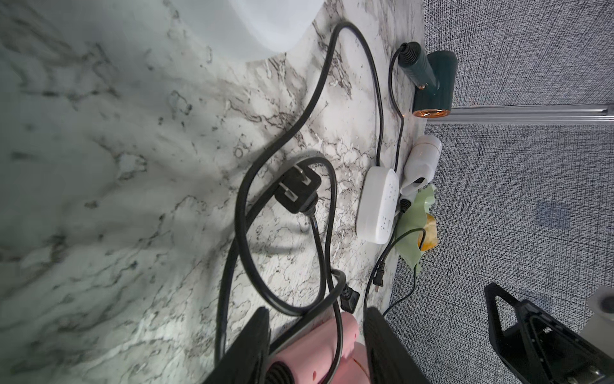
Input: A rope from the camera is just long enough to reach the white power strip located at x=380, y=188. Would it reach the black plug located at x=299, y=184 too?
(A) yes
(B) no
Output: A
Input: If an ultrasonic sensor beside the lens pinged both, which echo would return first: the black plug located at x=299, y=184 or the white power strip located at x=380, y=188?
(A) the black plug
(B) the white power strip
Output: A
